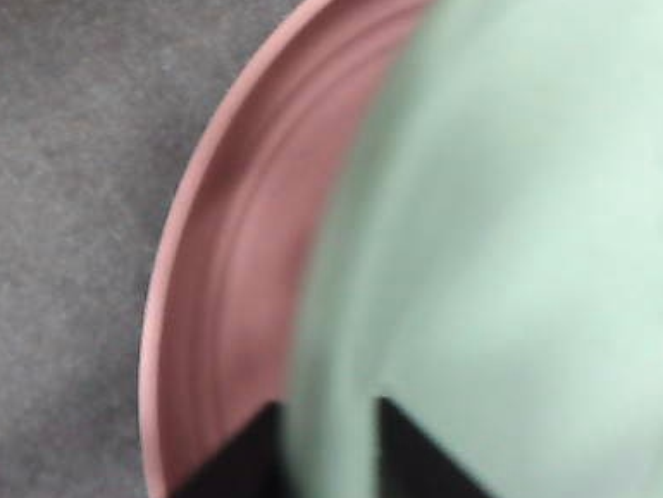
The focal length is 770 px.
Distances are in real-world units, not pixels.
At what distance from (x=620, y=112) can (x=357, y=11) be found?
5.5cm

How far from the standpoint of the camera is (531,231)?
134 millimetres

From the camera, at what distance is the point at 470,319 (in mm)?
130

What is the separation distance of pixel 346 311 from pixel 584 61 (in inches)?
2.42

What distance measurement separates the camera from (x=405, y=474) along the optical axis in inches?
3.82

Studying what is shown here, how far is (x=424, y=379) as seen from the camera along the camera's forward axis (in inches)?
4.99

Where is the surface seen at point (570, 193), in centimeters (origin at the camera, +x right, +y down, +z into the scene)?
(4.2, -1.0, 13.8)

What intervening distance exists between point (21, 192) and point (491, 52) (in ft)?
0.339

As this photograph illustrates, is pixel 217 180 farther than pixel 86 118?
No

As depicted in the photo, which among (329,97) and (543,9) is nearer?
(543,9)

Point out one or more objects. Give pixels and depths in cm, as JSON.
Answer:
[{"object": "pink plate", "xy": [247, 211], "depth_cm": 15.6}]

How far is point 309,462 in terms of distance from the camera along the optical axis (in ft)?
0.353

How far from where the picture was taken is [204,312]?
16.0 centimetres

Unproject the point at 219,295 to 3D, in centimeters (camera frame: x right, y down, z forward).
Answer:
(-2.3, 1.0, 16.1)

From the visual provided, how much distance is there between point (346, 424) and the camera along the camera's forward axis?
113 millimetres

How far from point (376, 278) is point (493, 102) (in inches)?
1.34

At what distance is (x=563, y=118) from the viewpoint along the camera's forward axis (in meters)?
0.132

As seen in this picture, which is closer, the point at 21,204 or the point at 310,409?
the point at 310,409
